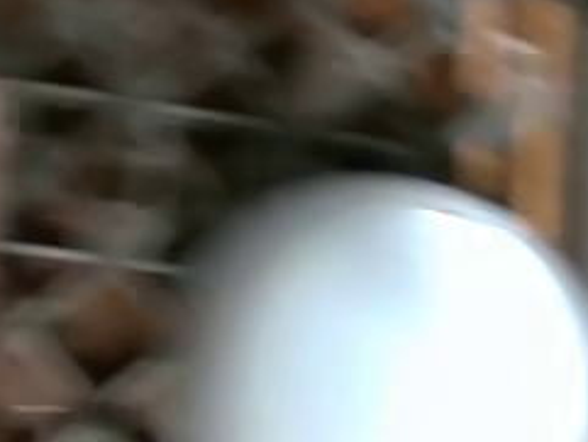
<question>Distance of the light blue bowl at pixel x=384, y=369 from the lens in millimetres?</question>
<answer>About 190 mm from the camera.</answer>
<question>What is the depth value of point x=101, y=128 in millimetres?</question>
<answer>The camera is 268 mm from point x=101, y=128.</answer>
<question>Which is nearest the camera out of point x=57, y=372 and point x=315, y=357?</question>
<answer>Pretty sure it's point x=315, y=357.</answer>
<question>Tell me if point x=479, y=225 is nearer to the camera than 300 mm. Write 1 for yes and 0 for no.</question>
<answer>1</answer>
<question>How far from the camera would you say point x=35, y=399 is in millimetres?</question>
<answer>About 253 mm from the camera.</answer>
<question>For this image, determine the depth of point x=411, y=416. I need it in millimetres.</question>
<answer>I'd estimate 189 mm.</answer>
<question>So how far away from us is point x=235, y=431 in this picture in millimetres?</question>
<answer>Depth: 190 mm.</answer>
